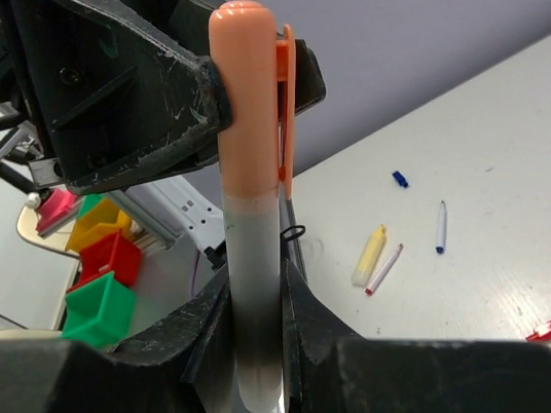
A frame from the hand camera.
the spot at (30, 19) z-depth (cm): 13.2
how much farther the spot at (39, 195) is than the spot at (153, 94) (cm): 127.3
depth at the spot at (450, 300) (cm): 48.7
the spot at (511, 313) distance from viewpoint (cm): 44.0
camera-nearest of the spot at (286, 45) and the spot at (548, 48): spot at (286, 45)
line length the spot at (548, 48) to the spot at (153, 94) (cm): 77.7
